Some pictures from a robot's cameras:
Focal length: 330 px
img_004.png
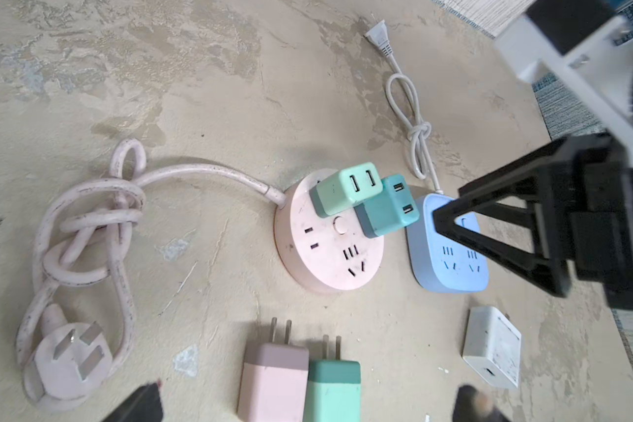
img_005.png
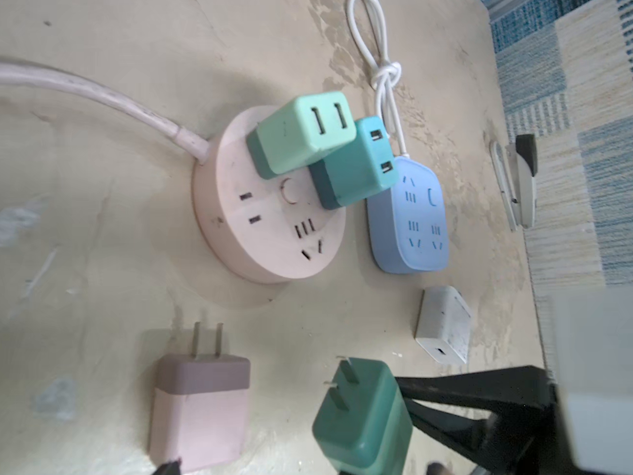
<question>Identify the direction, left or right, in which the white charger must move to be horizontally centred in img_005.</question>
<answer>left</answer>
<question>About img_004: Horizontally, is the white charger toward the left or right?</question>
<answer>right</answer>
